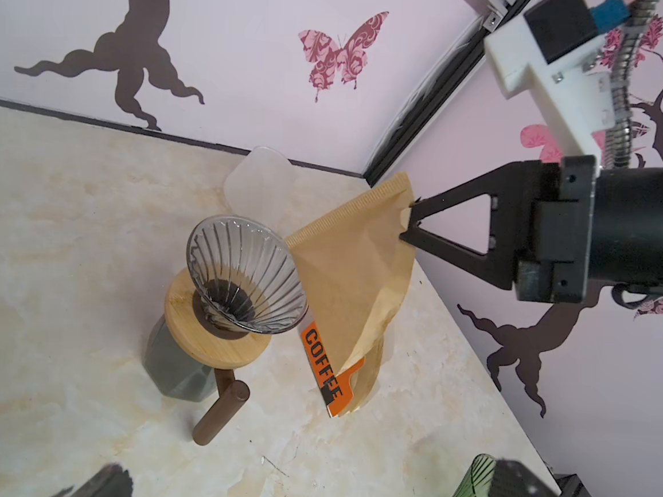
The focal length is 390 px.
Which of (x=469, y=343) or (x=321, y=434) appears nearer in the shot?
(x=321, y=434)

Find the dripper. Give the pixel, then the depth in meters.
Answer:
(258,299), 0.349 meters

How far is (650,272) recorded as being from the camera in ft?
0.658

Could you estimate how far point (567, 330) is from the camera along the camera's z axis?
2.414ft

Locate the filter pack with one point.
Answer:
(324, 374)

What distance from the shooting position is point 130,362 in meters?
0.366

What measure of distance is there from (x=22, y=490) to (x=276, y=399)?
0.243 meters

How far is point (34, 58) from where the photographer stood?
48.1 cm

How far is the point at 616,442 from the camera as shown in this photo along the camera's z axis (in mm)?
683

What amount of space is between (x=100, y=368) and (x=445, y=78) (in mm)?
848

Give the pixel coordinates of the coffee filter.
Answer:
[350,275]

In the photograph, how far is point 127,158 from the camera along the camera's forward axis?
52.9cm

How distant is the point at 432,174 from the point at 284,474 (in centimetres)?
72.0

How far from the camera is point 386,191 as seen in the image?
259 millimetres

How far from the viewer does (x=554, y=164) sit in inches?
7.90

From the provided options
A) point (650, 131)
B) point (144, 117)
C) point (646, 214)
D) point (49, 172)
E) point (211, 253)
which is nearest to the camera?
point (646, 214)

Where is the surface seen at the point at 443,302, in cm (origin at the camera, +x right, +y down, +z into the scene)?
(25.6, 11.8, 90.2)

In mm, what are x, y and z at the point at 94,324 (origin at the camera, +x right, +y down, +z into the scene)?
(-238, 71, 367)

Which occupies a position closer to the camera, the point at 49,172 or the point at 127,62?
the point at 49,172

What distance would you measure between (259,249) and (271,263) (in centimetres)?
1.7
